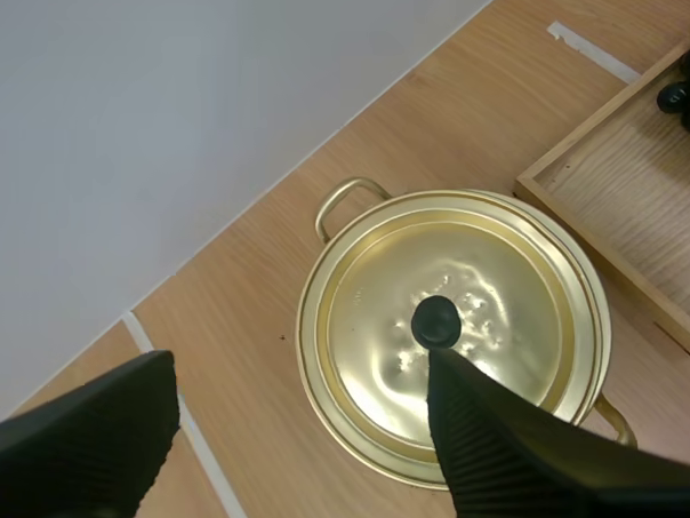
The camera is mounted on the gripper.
Question: the depth at the lid at (478, 293)? Tell me briefly.
Answer: It's roughly 257 millimetres from the lens.

Question: the depth at the spot at pixel (361, 101)? Tell me briefly.
Answer: It's roughly 394 millimetres from the lens.

Question: the depth at the spot at pixel (259, 332)? Tell me briefly.
Answer: It's roughly 370 millimetres from the lens.

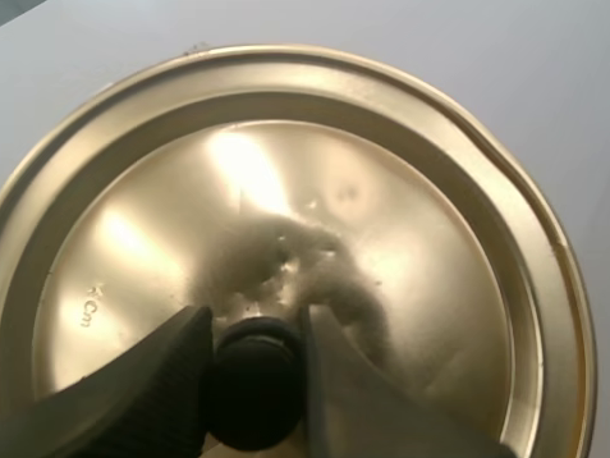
Question: the depth at the spot at pixel (183, 44)? Tell me briefly.
Answer: It's roughly 384 millimetres from the lens.

Question: the depth at the spot at pixel (221, 30)? Tell me briefly.
Answer: It's roughly 388 millimetres from the lens.

Question: the depth at the spot at pixel (27, 1)? Tell me briefly.
Answer: It's roughly 356 millimetres from the lens.

